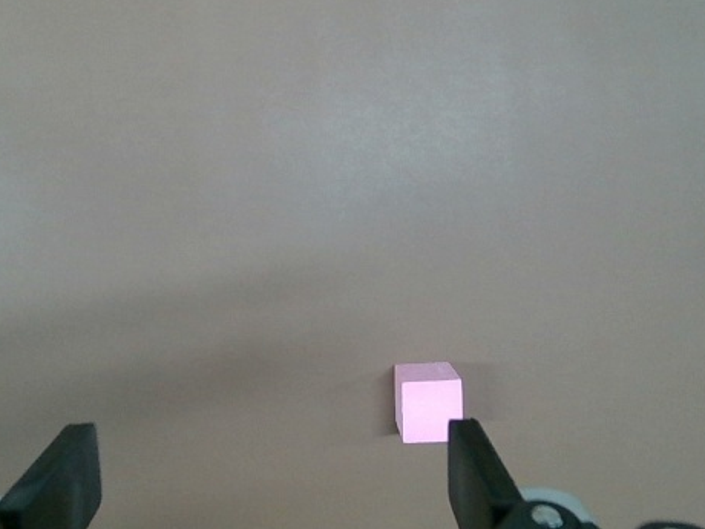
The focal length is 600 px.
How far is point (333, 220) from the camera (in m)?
0.636
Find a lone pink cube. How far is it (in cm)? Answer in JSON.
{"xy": [428, 402], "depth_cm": 58.3}
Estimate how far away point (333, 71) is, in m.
0.629
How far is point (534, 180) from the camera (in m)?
0.632
